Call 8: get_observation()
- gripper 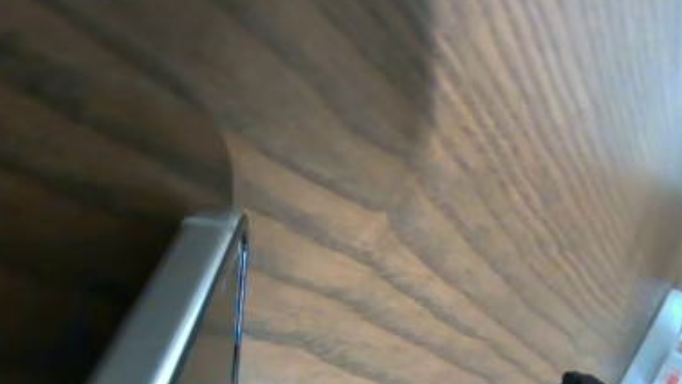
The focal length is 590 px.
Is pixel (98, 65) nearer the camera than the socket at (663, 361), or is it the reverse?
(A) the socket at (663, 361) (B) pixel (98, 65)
B

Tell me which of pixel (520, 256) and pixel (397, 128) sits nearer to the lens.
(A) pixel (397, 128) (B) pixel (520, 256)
A

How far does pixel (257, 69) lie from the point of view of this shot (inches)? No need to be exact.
3 inches

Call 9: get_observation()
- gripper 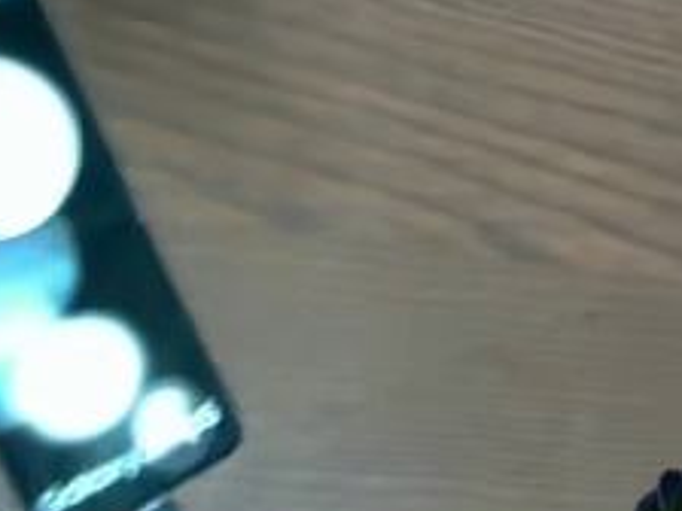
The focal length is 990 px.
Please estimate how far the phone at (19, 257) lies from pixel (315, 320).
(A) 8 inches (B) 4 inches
B

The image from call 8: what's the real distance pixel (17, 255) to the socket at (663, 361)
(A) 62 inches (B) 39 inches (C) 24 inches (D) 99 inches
C

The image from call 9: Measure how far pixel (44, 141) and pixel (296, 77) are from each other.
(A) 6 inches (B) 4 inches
B

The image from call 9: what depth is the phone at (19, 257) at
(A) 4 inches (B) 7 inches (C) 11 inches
C

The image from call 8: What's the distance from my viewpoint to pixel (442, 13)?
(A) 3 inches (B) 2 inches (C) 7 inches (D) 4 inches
D

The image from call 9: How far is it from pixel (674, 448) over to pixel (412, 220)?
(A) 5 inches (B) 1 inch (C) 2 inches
A

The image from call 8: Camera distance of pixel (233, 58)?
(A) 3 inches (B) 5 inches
A

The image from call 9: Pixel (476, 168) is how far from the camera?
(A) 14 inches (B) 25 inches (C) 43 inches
A

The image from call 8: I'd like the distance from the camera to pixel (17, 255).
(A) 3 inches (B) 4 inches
A

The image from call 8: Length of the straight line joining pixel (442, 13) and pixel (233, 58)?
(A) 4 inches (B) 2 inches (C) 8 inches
B

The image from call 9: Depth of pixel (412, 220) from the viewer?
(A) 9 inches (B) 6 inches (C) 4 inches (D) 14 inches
D

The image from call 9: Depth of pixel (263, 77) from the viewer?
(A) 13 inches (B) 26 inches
A

